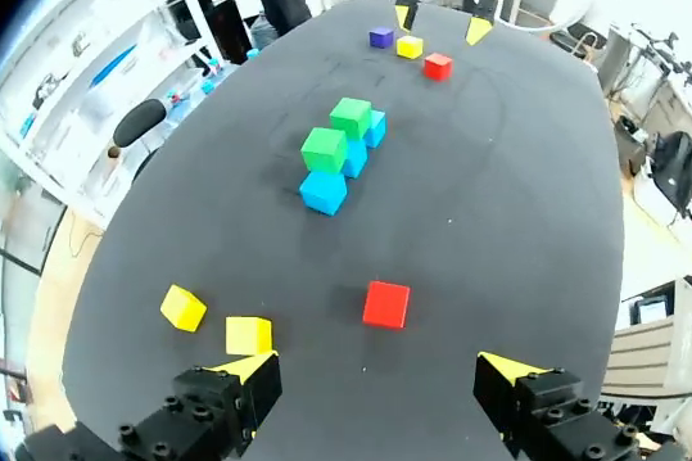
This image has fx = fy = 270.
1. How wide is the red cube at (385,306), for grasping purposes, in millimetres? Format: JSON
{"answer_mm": 29}
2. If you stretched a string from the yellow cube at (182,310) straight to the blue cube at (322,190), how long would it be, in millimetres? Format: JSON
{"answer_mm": 168}
